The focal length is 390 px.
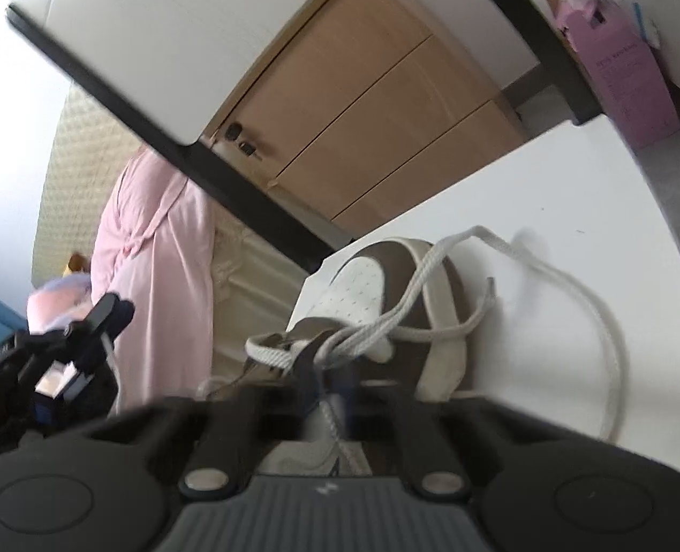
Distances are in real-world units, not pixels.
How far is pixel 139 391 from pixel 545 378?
21.35 inches

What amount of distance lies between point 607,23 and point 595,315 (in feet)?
1.92

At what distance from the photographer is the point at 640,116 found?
54.4 centimetres

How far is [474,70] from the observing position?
2.067 feet

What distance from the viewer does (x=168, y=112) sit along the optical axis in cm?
34.1

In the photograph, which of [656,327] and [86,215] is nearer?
[656,327]

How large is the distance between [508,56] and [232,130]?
76.5cm

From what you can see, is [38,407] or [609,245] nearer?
[609,245]

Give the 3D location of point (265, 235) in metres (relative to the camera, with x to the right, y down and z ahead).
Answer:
(-0.079, -0.044, 0.424)

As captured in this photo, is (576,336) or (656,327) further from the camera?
(576,336)

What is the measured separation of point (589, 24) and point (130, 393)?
35.90 inches

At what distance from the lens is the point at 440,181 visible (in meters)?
0.71

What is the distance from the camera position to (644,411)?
119 mm

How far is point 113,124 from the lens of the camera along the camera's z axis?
102.0cm

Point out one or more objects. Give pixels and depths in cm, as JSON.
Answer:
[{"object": "white table", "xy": [575, 193], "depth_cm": 20.8}]

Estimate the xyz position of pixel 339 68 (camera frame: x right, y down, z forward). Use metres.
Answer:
(0.001, -0.326, 0.573)

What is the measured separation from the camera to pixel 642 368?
12.9 centimetres

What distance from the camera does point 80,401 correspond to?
0.733ft
